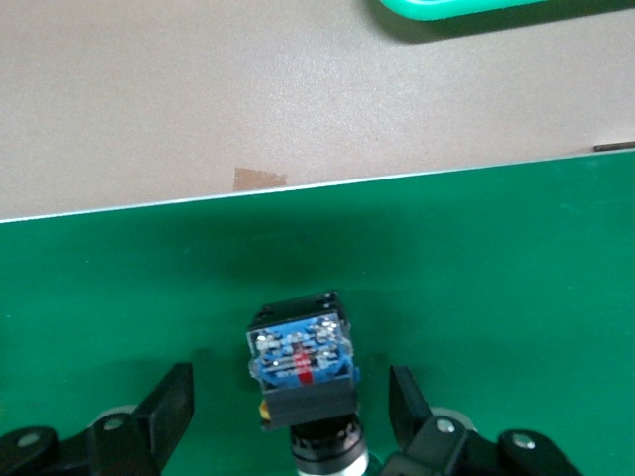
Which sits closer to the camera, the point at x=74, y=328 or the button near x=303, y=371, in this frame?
button near x=303, y=371
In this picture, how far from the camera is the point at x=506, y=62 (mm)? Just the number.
204
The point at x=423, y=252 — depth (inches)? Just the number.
5.9
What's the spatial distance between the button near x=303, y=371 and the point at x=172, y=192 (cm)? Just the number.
13.6
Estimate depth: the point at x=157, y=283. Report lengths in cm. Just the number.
15.3
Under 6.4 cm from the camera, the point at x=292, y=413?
no
